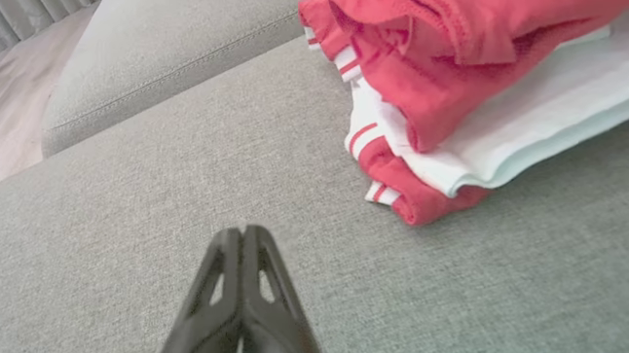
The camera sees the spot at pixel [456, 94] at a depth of 172 mm.
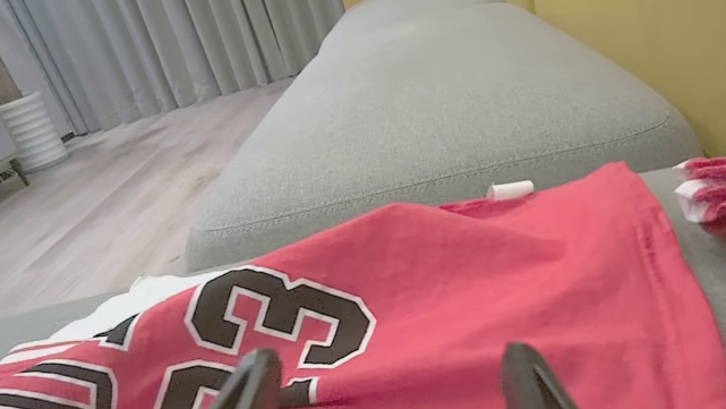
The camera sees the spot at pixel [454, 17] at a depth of 1289 mm.
